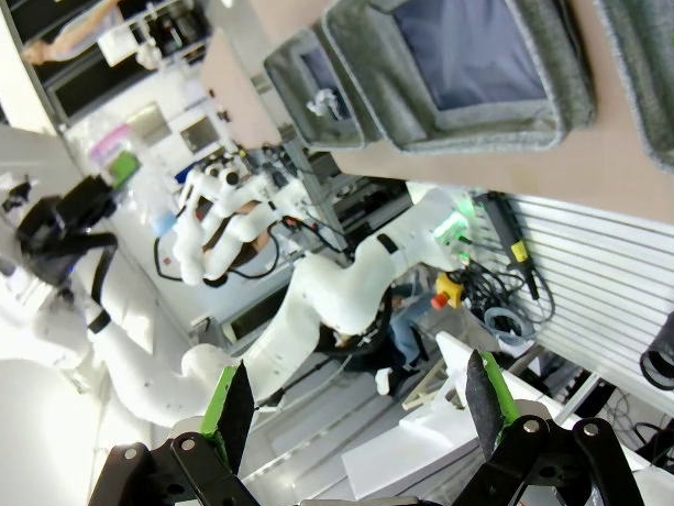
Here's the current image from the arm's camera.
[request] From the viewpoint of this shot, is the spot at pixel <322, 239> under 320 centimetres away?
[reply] Yes.
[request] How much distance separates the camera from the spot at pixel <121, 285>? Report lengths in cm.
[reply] 454
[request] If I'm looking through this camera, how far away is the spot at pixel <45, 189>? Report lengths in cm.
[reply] 370
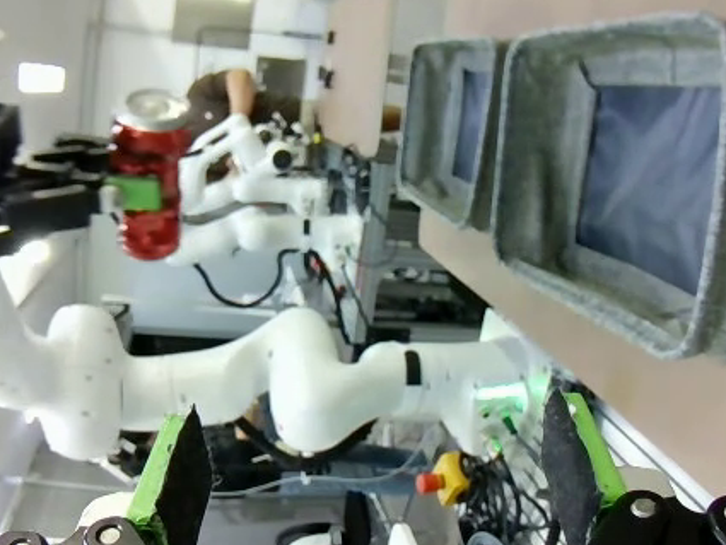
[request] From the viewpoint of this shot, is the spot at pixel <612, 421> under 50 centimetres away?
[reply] No.
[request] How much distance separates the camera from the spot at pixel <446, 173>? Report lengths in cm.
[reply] 93
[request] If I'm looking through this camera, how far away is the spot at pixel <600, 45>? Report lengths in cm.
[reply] 49
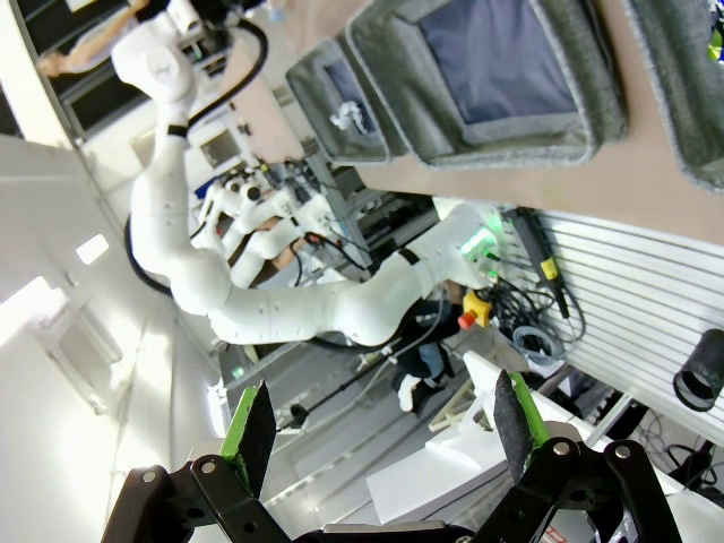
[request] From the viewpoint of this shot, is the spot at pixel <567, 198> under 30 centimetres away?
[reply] No.
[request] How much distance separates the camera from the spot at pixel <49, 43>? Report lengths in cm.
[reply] 326
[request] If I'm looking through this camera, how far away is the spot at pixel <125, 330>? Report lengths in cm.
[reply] 359
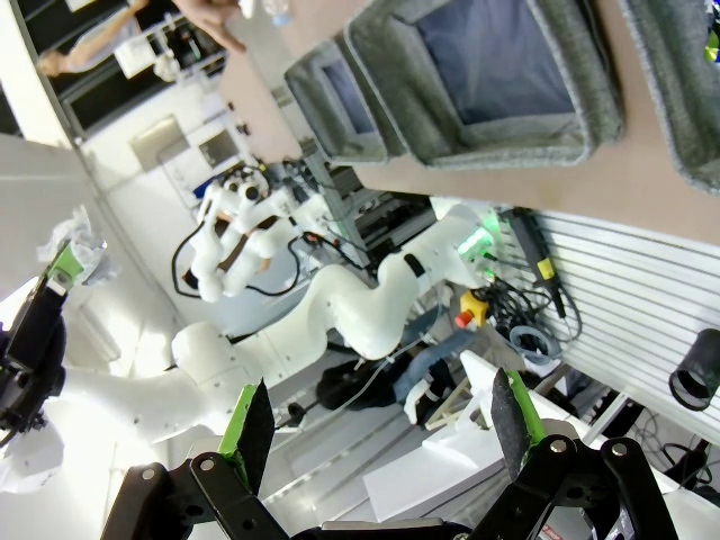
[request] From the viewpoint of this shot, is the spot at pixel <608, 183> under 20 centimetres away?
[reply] No.
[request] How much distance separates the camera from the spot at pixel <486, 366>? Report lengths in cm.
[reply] 111
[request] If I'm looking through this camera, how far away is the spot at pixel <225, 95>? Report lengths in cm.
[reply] 235
